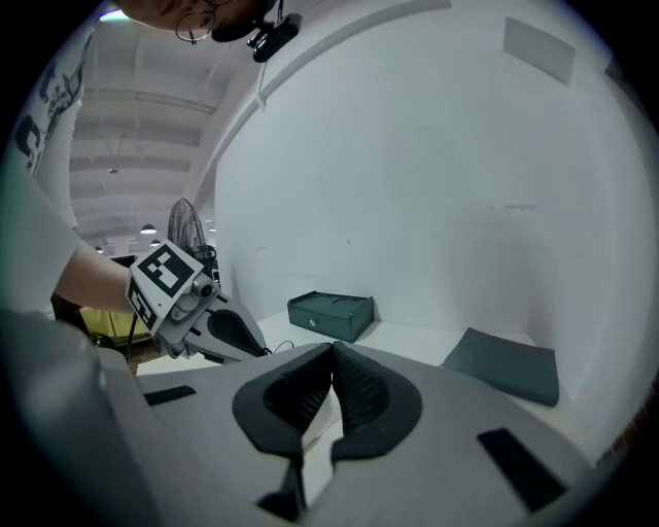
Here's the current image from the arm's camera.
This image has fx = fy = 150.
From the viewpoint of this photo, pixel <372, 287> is 19.2 inches away.
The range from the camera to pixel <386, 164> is 16.3 inches.
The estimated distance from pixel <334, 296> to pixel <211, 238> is 205.6 inches.
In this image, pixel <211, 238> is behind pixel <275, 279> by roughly 130.1 inches.
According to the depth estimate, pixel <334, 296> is 21.8 inches from the camera.
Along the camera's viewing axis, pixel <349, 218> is 20.1 inches out.
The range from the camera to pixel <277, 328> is 19.4 inches.
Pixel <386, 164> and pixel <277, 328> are 25.2 inches apart.
